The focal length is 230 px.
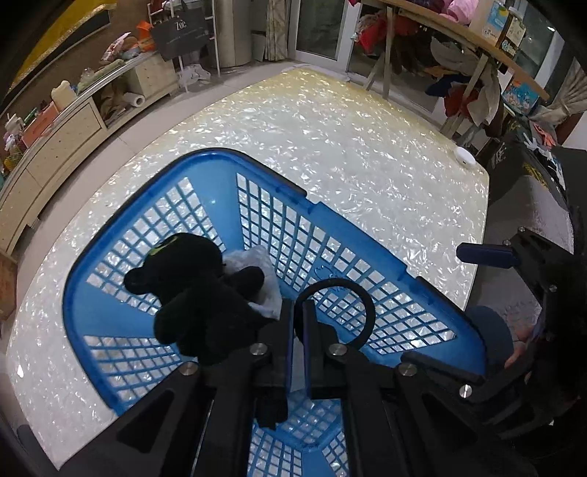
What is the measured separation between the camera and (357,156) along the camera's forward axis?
34.7cm

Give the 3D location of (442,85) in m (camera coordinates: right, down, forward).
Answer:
(0.516, -0.570, 0.515)

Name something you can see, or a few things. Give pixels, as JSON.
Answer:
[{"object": "black ring", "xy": [341, 294]}]

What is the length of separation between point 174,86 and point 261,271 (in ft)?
5.646

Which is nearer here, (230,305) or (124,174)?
(230,305)

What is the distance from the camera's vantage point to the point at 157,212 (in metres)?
0.134

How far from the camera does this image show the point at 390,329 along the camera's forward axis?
17.0cm

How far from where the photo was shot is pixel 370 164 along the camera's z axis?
1.124ft

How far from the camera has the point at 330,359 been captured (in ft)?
0.248

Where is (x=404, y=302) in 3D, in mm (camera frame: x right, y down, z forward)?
(72, 38, 134)

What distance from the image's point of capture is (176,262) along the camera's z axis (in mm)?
138

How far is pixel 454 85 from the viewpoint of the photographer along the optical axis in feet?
1.589

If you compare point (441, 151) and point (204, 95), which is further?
point (204, 95)

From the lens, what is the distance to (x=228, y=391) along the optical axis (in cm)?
5.6

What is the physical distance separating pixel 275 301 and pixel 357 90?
1.838 feet

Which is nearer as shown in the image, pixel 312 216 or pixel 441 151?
pixel 312 216

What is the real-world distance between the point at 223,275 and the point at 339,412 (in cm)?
18.2

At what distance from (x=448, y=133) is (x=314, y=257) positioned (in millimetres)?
976
